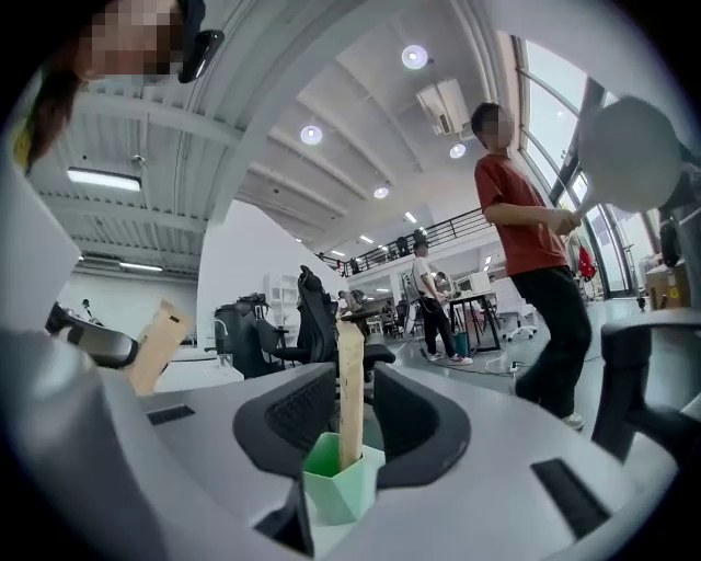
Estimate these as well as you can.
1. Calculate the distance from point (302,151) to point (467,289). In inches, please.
217.5
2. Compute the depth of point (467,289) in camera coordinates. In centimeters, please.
191.7
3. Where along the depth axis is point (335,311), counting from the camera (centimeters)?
191.4
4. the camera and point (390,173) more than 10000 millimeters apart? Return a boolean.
False
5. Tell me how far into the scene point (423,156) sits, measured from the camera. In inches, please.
177.7
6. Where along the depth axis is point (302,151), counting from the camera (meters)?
4.149
